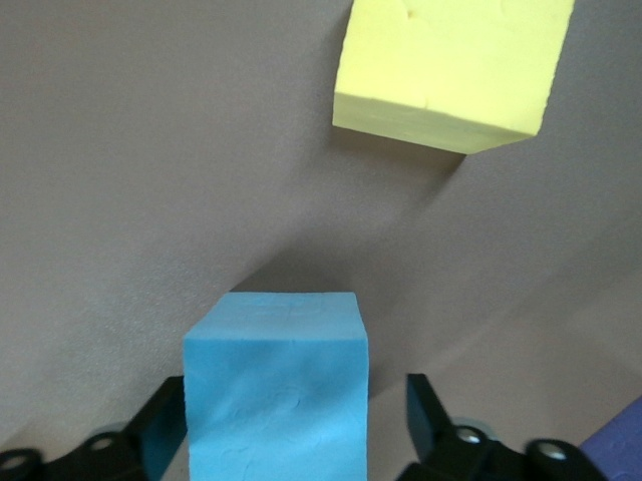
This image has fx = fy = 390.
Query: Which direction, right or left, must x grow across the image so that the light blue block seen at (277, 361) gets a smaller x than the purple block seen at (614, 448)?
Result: right
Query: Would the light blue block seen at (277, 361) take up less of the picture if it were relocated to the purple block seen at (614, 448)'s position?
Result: yes
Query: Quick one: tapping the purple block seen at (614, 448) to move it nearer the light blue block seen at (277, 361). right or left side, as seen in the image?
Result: right
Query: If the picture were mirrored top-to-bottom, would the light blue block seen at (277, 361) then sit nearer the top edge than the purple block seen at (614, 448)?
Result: no
